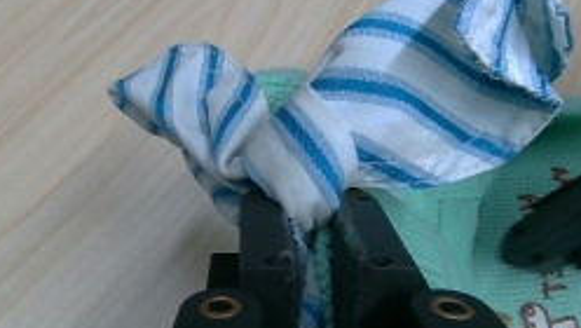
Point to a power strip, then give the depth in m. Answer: I'd need a view that shows the power strip, and this one doesn't.
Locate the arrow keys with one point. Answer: This photo doesn't show any arrow keys.
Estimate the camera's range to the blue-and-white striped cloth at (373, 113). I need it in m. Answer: About 0.108 m
